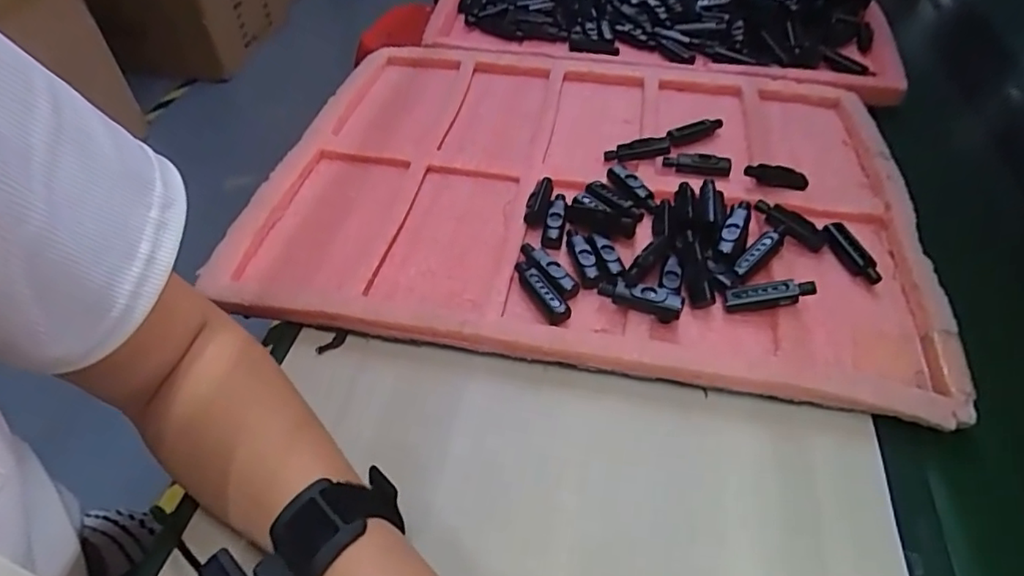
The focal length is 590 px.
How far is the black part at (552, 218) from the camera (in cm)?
45.3
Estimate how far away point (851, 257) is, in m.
0.418
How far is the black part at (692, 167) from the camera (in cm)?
50.0
